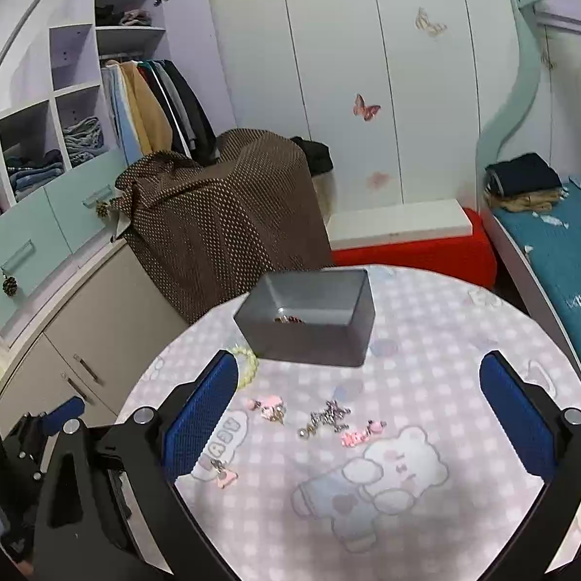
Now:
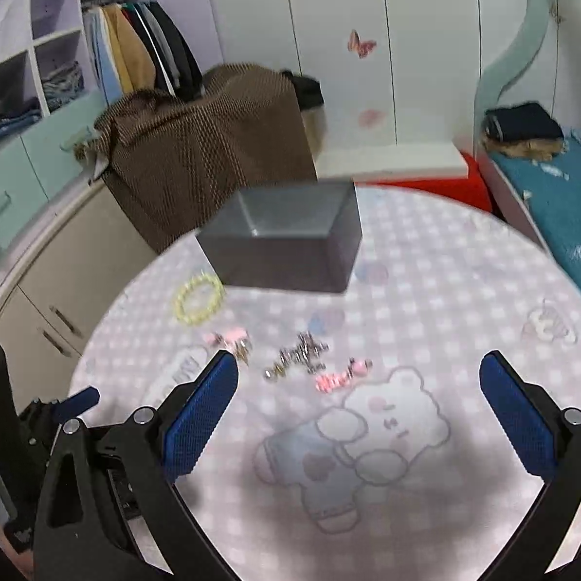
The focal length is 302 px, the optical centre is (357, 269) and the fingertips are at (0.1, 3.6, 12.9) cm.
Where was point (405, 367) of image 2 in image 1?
[412, 425]
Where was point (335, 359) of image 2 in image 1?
[356, 421]
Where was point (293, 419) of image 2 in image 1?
[323, 467]
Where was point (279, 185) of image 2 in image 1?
[301, 270]
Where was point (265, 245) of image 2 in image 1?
[295, 328]
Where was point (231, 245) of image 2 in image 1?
[265, 327]
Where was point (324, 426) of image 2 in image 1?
[348, 472]
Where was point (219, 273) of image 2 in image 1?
[254, 348]
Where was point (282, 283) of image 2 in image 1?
[309, 359]
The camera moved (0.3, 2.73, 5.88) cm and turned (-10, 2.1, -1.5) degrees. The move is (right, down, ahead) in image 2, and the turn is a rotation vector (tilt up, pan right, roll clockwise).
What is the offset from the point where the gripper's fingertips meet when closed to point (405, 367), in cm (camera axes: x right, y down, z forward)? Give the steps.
Match in image 1: (412, 425)
Lens distortion: too large to triangulate
Depth by eye ≈ 21.4 cm
Right of the camera ≈ 3.5 cm
Down from the camera ≈ 7.3 cm
Offset = (right, down, depth) − fingertips = (3.5, 7.3, 21.4) − (0.1, 3.6, 12.9) = (3.4, 3.7, 8.5) cm
Would closing now pinch that exact spot? no
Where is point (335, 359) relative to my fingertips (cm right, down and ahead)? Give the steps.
Match in image 1: (356, 421)
Lens distortion: too large to triangulate
Depth by eye ≈ 22.7 cm
Right of the camera ≈ -1.7 cm
Down from the camera ≈ 7.0 cm
Offset = (right, down, depth) − fingertips = (-1.7, 7.0, 22.7) − (0.1, 3.6, 12.9) = (-1.8, 3.4, 9.8) cm
Would closing now pinch that exact spot? no
